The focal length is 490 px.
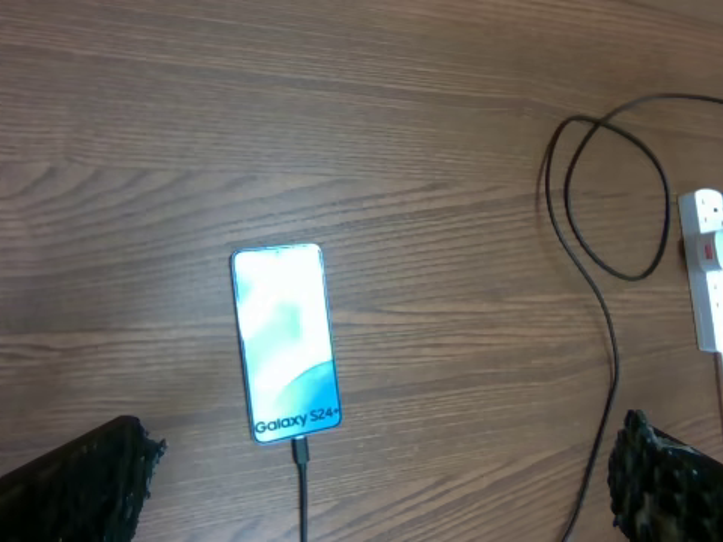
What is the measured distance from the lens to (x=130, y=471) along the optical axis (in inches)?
3.61

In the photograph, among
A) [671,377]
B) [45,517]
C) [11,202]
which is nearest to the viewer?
[45,517]

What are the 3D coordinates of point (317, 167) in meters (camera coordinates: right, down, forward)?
(-0.039, -0.093, 0.444)

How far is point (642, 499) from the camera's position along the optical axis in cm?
8.5

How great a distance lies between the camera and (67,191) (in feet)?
1.224

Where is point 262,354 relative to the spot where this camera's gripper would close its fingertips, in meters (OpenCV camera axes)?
(-0.084, 0.034, 0.308)

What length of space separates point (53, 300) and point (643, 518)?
39.0 cm

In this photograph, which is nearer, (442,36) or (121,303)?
(121,303)

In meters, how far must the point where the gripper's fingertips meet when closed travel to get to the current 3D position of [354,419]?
0.352

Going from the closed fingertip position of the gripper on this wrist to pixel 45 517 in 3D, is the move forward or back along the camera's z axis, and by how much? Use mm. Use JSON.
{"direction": "back", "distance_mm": 24}

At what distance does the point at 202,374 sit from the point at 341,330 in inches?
4.69

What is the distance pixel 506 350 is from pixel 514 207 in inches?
5.99

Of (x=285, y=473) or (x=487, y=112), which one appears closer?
(x=285, y=473)

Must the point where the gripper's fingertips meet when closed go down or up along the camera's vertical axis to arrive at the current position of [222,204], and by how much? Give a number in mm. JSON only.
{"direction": "up", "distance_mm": 89}

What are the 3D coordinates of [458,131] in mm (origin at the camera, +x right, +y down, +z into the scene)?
(101, -144, 502)

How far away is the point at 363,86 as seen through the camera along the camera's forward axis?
1.536ft

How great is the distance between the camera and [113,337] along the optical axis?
14.72 inches

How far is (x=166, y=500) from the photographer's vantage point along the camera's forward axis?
0.375 meters

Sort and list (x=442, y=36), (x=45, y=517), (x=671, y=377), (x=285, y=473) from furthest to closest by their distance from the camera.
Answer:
(x=671, y=377), (x=442, y=36), (x=285, y=473), (x=45, y=517)

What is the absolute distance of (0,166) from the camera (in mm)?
360

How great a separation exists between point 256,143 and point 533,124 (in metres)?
0.310

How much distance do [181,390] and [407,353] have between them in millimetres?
196

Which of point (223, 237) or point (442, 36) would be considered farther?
point (442, 36)

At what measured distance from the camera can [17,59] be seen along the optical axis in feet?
1.215

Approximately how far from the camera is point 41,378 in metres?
0.356

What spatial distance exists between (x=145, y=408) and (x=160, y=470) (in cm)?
4.8

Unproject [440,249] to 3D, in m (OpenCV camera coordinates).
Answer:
(0.078, -0.022, 0.480)
